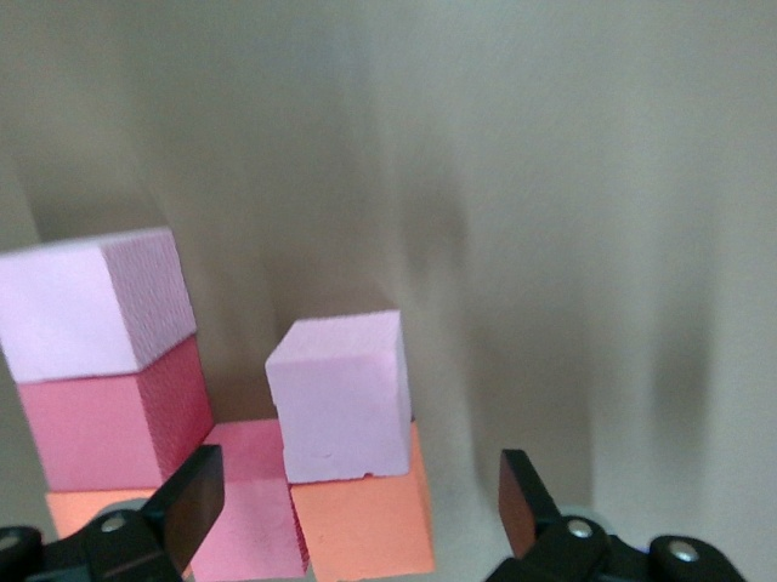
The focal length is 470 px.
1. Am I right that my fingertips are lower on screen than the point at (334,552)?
No.
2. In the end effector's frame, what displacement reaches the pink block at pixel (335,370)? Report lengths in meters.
0.014 meters to the left, 0.026 meters up and 0.044 meters forward in the gripper frame.
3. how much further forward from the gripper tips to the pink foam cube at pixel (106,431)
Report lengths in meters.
Roughly 0.054 meters.
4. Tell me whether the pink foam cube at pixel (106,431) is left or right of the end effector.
Confirmed: left.
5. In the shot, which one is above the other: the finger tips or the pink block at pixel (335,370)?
In the shot, the pink block at pixel (335,370) is above the finger tips.
